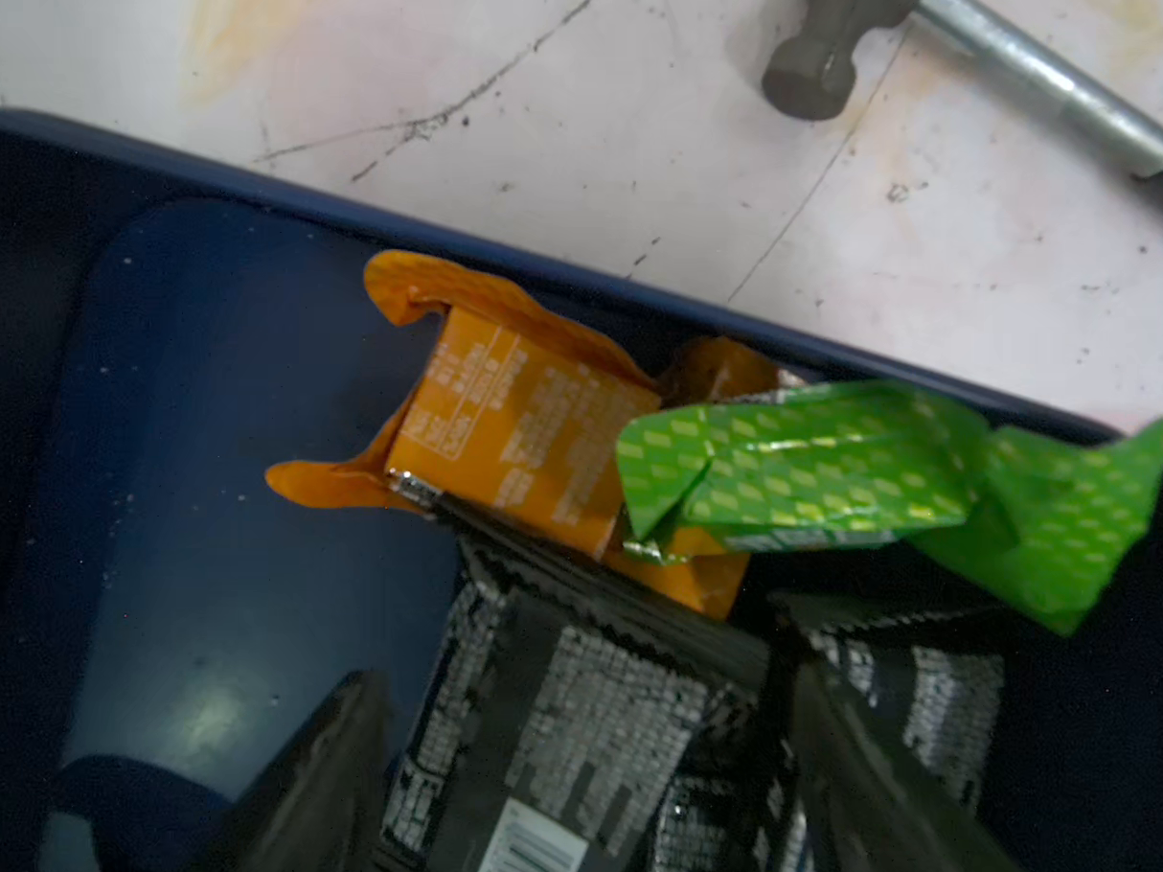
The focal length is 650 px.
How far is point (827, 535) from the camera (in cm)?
9.9
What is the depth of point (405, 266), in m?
0.10
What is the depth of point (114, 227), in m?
0.12
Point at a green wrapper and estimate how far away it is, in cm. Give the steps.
Position in the image: (870, 462)
Edge pixels: (617, 457), (1145, 531)
Size in the image = √((1145 - 617)² + (531 - 457)²) = 533 px
True size ≈ 7.2 cm
Depth = focal length × true size / size in the image = 650 × 7.2 / 533 = 8.8 cm
